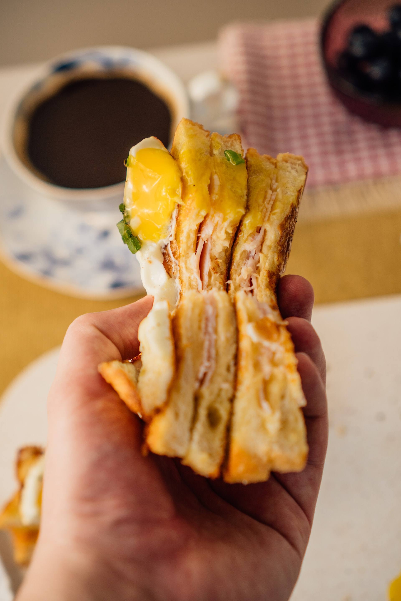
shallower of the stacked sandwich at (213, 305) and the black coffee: stacked sandwich
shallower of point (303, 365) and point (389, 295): point (303, 365)
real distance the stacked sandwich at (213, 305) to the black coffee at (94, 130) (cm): 19
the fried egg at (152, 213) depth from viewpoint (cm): 24
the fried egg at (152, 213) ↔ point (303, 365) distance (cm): 7
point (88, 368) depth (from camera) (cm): 23
